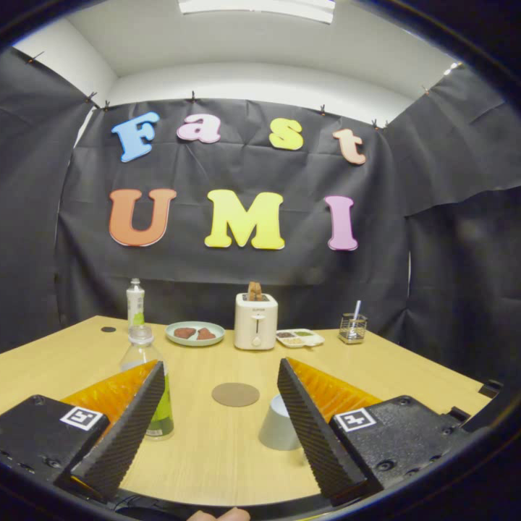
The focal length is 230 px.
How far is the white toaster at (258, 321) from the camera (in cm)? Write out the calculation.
Actual size ~ 12.4 cm
Opposite edges: (234, 321), (276, 321)
Size in the image = 276 - 234 = 42 px
Distance = focal length * actual size / size in the image = 230 * 12.4 / 42 = 67.9 cm
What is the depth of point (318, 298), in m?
0.982
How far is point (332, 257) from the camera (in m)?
0.991
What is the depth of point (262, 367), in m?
0.526
